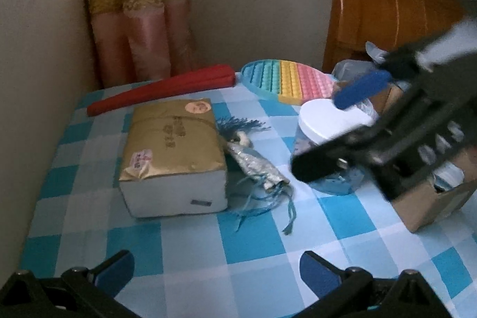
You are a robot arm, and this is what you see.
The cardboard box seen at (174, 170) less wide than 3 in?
No.
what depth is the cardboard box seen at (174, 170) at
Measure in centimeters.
Approx. 21.1 cm.
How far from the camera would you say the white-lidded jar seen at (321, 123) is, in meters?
Approx. 0.245 m.
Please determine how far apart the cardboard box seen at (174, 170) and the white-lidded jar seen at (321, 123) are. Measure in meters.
Approx. 0.155 m.
